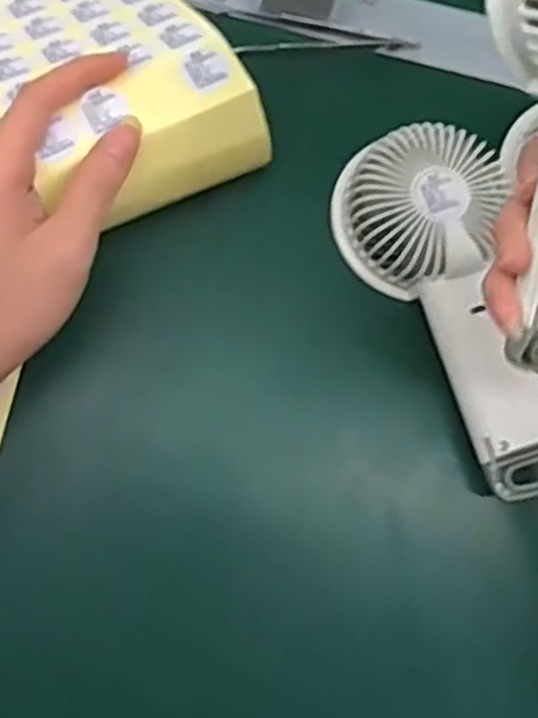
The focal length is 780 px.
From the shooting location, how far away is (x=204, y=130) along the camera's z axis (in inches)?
13.71

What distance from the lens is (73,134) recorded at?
1.084 ft

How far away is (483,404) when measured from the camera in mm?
384

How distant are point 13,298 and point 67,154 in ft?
0.222

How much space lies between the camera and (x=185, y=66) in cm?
34.3

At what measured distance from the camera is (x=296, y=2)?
0.393m

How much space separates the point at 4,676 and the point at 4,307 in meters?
0.186

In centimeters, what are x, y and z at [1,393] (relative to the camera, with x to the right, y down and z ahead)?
(-13.0, 1.4, 38.2)

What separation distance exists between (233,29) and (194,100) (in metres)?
0.092

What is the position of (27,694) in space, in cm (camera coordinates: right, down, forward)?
(-11.5, 15.3, 40.2)

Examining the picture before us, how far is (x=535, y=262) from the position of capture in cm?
27.9

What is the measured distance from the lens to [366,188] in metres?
0.383

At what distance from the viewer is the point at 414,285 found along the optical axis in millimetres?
394

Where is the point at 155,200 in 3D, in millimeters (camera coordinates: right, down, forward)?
(-56, -79, 373)

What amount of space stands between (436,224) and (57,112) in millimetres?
185

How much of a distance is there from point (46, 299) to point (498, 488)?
223 mm

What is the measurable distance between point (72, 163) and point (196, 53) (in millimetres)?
79

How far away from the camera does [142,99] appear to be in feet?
1.098
